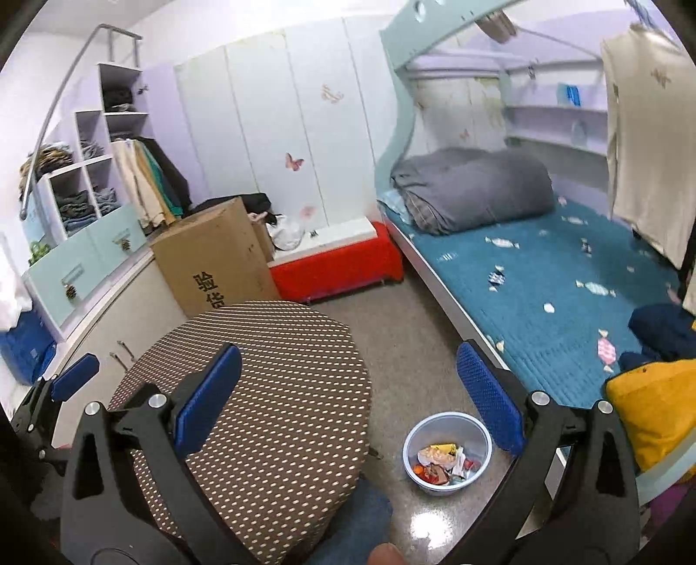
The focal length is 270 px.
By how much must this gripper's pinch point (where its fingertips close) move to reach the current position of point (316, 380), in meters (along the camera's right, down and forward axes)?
(-0.050, 0.127, 0.236)

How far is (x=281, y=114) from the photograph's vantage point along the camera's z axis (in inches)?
57.82

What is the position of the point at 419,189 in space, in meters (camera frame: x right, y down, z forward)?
(0.357, -0.406, 1.310)

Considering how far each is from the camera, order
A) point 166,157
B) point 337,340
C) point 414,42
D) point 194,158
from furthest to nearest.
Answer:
point 194,158
point 166,157
point 414,42
point 337,340

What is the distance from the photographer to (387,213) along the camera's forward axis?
172.1 centimetres

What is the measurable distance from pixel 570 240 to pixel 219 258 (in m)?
1.636

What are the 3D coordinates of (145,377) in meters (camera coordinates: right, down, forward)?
(-0.444, 0.236, 0.419)

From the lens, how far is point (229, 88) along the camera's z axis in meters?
1.316

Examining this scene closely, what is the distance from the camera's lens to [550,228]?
1.069m

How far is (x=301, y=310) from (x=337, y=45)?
1.696m

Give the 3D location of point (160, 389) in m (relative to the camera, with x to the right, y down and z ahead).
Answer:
(-0.366, 0.234, 0.384)

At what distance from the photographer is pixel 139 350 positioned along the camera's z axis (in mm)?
810

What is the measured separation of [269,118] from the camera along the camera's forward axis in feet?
4.813

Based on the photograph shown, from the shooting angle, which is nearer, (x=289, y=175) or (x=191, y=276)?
(x=191, y=276)

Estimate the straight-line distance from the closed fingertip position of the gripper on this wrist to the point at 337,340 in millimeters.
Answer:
311

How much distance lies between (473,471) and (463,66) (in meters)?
2.236

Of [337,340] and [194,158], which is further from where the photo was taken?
[194,158]

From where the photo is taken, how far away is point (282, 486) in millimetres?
226

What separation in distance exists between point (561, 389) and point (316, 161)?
5.641ft

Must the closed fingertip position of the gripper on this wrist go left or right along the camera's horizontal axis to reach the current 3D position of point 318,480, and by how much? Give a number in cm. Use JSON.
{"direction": "left", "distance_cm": 3.6}

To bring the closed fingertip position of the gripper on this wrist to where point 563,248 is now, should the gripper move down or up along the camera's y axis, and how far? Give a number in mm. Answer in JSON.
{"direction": "up", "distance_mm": 124}

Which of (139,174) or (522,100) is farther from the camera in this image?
(522,100)

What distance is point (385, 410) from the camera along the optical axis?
3.242 feet

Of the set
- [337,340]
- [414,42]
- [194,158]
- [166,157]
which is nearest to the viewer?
[337,340]

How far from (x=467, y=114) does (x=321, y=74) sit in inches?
41.58

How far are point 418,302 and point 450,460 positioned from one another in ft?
3.247

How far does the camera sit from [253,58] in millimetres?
1247
